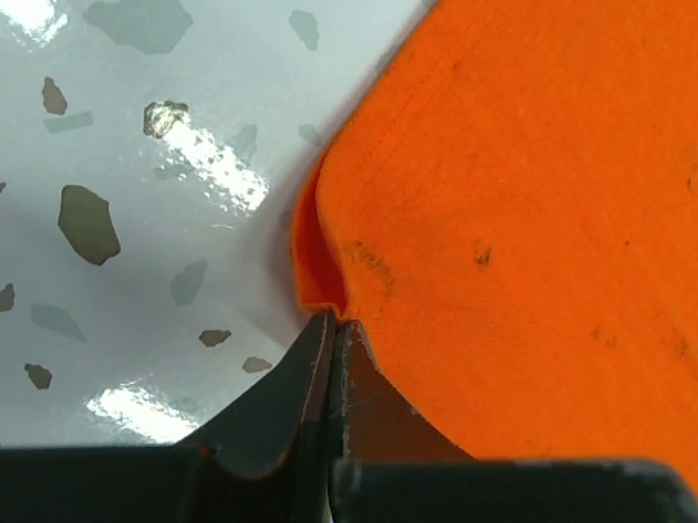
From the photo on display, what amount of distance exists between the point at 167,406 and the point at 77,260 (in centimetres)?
4.8

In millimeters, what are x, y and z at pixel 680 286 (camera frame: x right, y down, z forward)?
(148, 11, 261)

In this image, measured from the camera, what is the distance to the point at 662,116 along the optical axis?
0.233 meters

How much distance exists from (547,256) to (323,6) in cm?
12.3

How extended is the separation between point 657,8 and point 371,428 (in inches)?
8.53

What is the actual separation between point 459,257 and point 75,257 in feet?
0.395

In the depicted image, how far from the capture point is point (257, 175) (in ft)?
0.557

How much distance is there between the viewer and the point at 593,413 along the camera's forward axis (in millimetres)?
255

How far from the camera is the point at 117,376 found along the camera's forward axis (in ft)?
0.536

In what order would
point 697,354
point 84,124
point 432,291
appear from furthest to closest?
1. point 697,354
2. point 432,291
3. point 84,124

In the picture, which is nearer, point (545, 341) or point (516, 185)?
point (516, 185)

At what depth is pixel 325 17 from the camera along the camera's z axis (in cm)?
16.9

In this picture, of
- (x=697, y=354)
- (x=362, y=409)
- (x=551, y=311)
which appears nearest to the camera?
(x=362, y=409)

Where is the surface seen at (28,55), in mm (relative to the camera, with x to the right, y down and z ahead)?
(-75, -48, 138)

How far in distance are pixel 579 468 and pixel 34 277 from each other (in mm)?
146

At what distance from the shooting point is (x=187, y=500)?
0.036 metres

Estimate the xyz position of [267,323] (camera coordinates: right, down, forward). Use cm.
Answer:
(-2.4, 1.8, 18.1)

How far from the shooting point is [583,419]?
0.253 metres

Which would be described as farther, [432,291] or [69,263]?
[432,291]

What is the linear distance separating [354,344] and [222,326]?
0.064 m

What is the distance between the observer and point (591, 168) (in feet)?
0.740

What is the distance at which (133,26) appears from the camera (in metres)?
0.147
